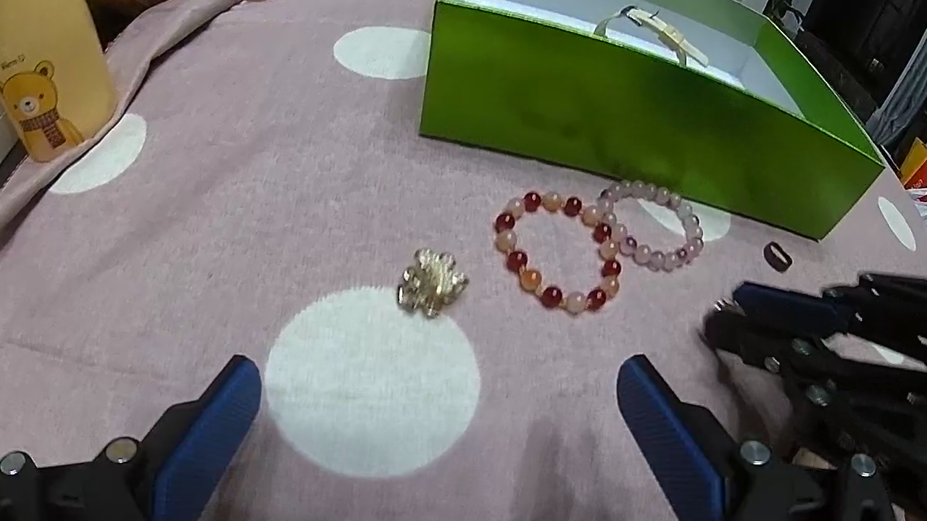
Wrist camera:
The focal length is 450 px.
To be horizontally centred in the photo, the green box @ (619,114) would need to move left.
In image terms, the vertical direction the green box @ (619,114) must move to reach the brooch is down.
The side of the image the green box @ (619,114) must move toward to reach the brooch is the left.
